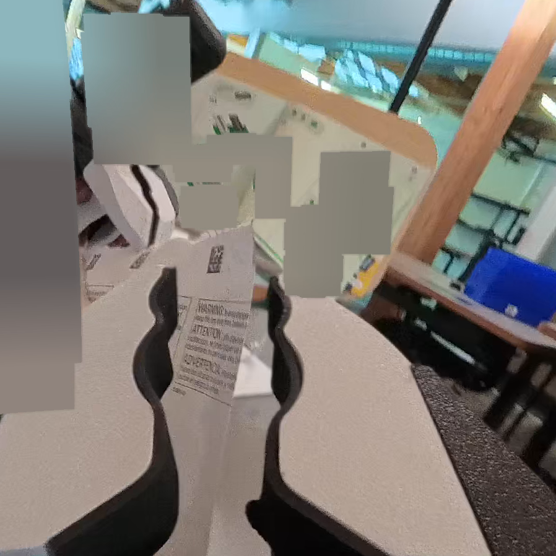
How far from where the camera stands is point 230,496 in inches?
16.58

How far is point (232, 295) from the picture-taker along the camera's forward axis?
0.502 feet

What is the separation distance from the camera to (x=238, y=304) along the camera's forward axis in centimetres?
15.2

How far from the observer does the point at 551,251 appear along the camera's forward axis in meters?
3.932

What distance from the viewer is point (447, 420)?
0.084m
